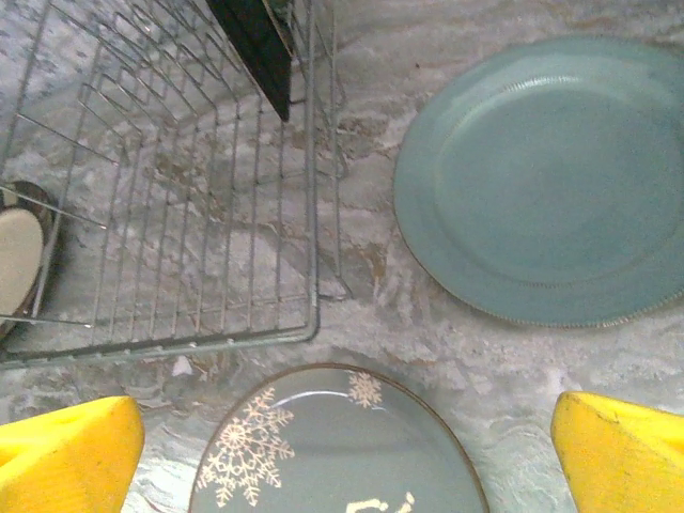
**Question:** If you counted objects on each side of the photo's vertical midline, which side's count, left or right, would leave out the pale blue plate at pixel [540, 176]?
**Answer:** left

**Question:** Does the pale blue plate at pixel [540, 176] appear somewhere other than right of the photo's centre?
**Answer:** no

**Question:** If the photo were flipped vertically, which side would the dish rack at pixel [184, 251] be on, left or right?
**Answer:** left

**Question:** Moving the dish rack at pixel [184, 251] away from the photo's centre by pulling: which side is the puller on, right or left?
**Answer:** left

